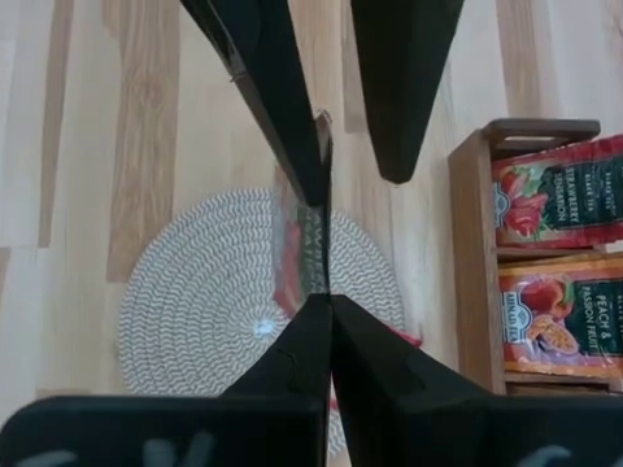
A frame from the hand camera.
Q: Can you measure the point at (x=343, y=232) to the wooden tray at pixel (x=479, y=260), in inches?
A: My estimate is 3.6 inches.
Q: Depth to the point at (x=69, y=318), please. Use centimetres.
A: The camera is 28.8 centimetres from the point at (x=69, y=318).
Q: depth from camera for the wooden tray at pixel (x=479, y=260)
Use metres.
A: About 0.278 metres.
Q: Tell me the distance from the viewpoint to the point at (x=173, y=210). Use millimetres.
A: I'd say 308 millimetres.
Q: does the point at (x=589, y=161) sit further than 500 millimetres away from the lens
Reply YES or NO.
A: NO
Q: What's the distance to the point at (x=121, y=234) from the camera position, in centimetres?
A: The camera is 30.2 centimetres from the point at (x=121, y=234).
